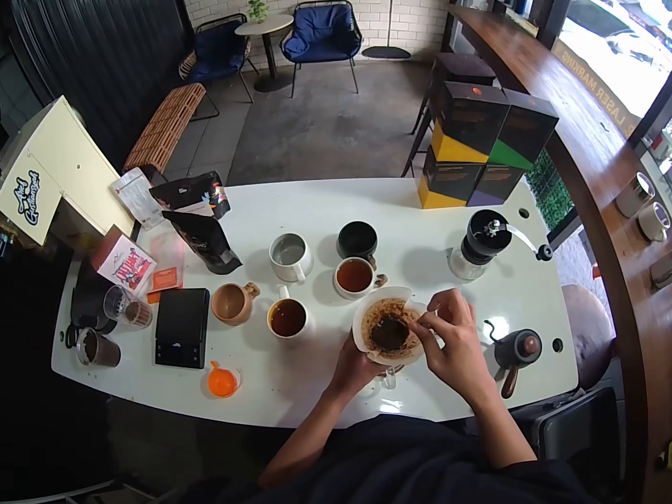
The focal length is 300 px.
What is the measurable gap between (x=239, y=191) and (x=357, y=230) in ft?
1.169

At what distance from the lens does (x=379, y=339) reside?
0.447 m

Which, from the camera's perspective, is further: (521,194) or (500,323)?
(521,194)

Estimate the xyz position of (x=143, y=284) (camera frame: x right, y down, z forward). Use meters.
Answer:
(-0.508, 0.085, 0.659)

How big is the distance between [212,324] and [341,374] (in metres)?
0.325

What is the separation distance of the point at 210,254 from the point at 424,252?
0.468 metres

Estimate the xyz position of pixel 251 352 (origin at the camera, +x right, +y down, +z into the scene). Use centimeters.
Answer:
(-18.0, 21.0, 58.7)

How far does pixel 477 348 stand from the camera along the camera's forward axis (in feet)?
1.055

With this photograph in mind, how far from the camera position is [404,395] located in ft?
1.703

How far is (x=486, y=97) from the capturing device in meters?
0.430

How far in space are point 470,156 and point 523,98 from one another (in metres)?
0.173

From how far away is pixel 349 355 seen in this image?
18.31 inches

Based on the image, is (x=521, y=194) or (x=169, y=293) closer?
(x=169, y=293)

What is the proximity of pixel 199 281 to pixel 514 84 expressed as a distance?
1.195 metres

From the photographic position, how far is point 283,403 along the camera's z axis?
0.523 metres

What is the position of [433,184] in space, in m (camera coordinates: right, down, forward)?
(0.216, -0.151, 0.628)

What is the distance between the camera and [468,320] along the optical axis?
331 millimetres

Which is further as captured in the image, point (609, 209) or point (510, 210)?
point (510, 210)

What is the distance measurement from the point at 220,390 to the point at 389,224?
1.751 feet

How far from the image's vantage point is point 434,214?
2.316 ft

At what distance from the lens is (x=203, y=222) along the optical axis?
53.5cm
